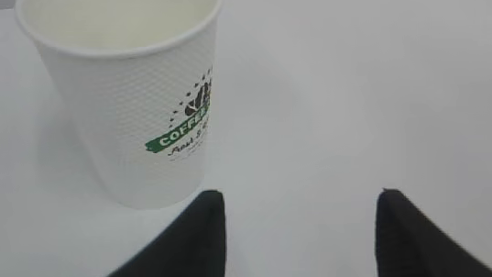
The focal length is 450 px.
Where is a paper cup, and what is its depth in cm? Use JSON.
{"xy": [120, 24], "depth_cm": 24.1}
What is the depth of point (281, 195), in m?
0.261
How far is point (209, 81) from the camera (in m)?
0.220
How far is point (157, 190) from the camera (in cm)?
23.8
